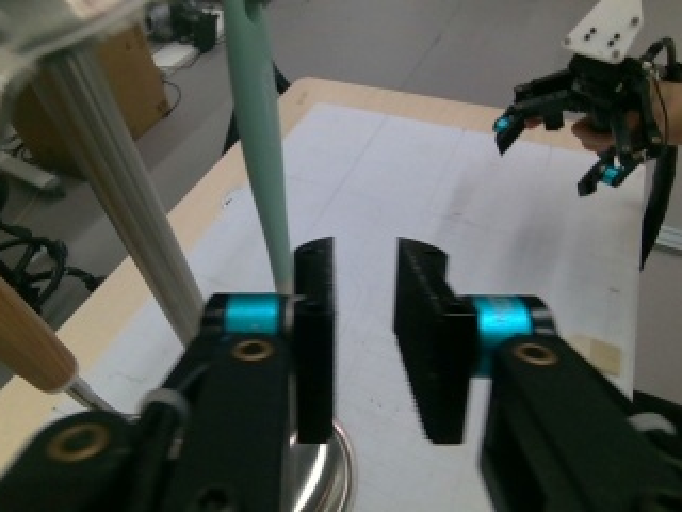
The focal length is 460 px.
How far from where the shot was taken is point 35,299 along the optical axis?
1.271m

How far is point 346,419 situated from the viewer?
0.432 metres

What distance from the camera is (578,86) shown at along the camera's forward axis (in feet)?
1.456

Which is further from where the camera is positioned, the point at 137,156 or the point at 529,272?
the point at 529,272

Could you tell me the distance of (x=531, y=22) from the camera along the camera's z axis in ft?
7.470

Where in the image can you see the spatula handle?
(258, 161)

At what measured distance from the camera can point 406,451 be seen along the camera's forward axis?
0.410 meters

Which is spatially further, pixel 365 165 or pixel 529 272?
pixel 365 165

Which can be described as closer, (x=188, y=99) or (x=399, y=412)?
(x=399, y=412)

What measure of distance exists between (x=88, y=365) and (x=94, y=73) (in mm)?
438

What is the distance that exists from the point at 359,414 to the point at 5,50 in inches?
15.74

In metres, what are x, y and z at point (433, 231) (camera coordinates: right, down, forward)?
(0.114, -0.030, 0.579)

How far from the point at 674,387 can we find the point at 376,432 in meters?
1.014

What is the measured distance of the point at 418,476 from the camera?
396mm

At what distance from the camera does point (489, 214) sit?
0.595 meters

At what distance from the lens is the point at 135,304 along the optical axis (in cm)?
53.6

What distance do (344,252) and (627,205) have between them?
36.1 centimetres

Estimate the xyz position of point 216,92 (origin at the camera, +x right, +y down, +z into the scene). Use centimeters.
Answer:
(-56.5, -73.8, 206.9)
